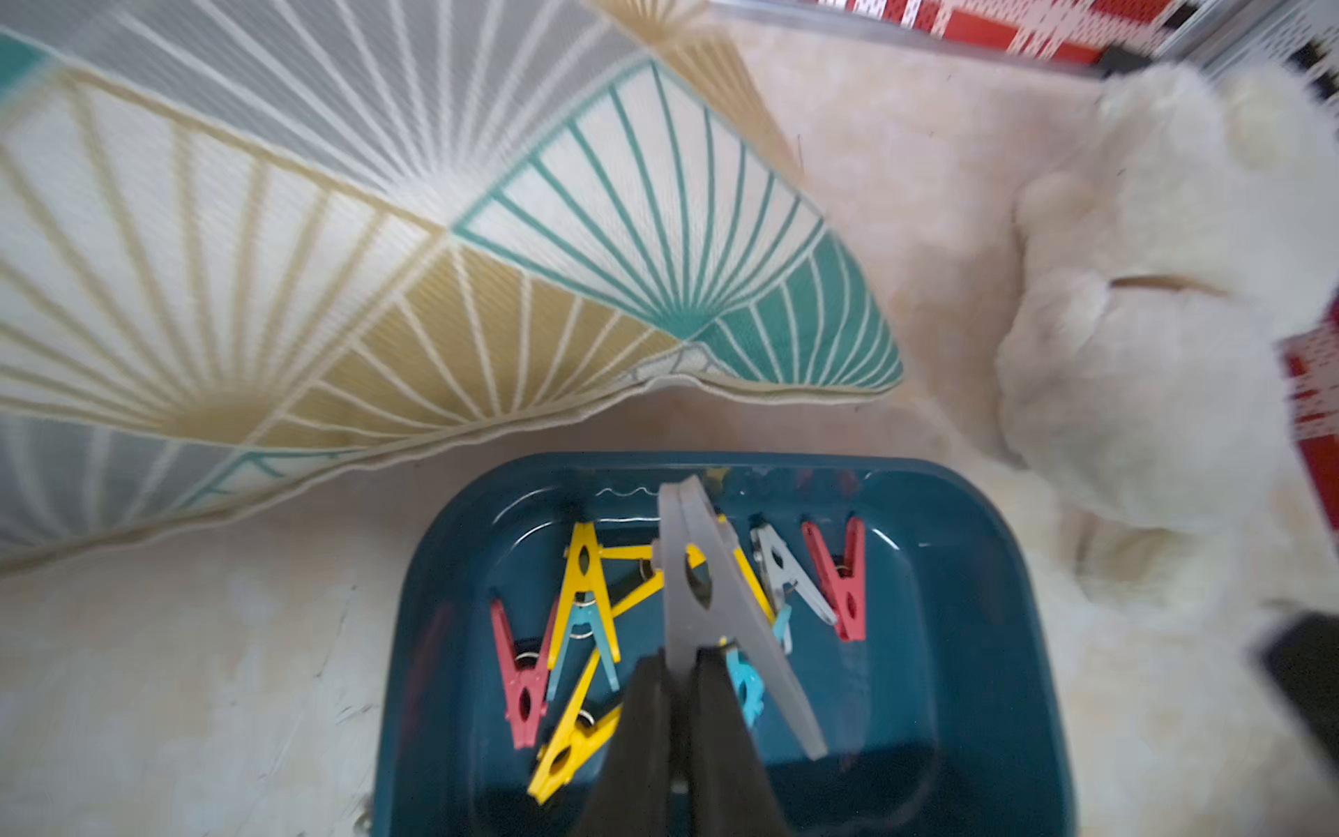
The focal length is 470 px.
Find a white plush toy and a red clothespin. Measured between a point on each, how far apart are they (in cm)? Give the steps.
White plush toy: pixel (1178, 231), depth ≈ 23.0 cm
Red clothespin: pixel (839, 577), depth ≈ 24.4 cm
Gap across the image ≈ 23.1 cm
Depth gap = 24.4 − 23.0 = 1.4 cm
Straight-line distance = √(gap across the image² + depth gap²) = √(23.1² + 1.4²) = 23.1 cm
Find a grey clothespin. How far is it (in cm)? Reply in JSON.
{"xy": [774, 556], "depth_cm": 23.8}
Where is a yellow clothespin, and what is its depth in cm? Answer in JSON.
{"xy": [574, 739], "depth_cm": 19.8}
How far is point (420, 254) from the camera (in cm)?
11.6
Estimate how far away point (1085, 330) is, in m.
0.220
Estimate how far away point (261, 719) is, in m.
0.190
